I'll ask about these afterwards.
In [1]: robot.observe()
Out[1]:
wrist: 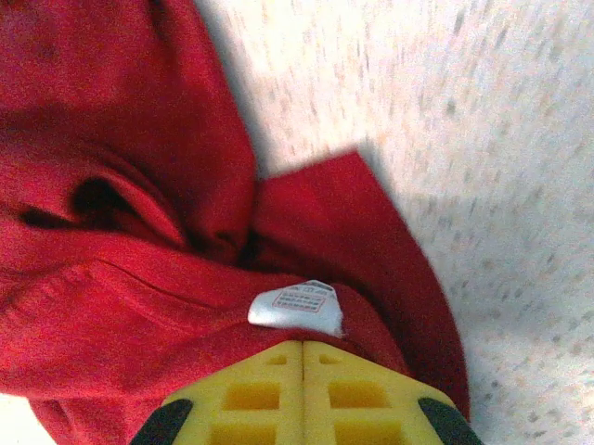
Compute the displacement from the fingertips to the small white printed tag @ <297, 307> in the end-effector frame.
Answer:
0.2cm to the left, 0.3cm up and 1.8cm forward
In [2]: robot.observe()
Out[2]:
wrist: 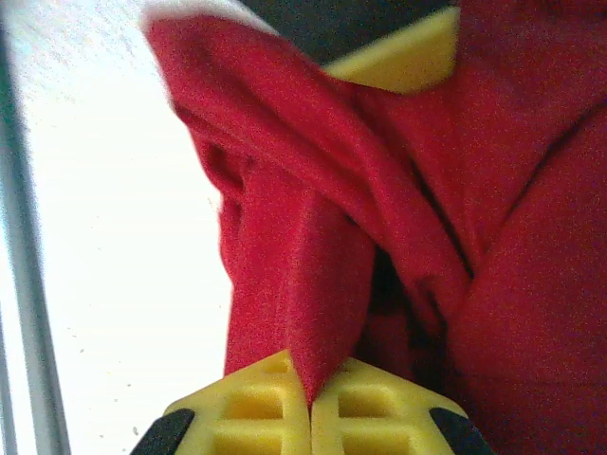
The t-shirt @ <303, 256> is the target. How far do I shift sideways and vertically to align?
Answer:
0.2cm to the left and 2.4cm up
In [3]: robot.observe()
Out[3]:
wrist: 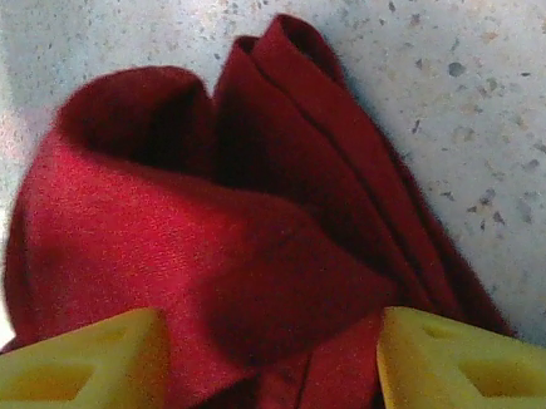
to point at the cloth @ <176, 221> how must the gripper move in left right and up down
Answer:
1.8cm to the left and 1.9cm up
